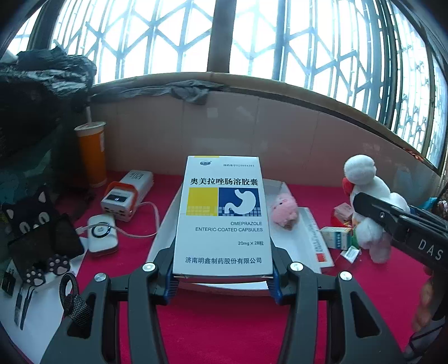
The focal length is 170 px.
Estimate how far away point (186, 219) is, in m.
0.09
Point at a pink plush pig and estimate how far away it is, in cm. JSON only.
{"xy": [284, 210], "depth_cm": 32.4}
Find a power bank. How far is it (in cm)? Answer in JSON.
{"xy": [123, 198], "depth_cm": 30.3}
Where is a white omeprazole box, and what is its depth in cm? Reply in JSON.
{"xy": [224, 218], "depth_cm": 9.0}
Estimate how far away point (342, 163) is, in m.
0.51
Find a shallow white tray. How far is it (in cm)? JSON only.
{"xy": [297, 246], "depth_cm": 29.4}
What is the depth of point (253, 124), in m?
0.43
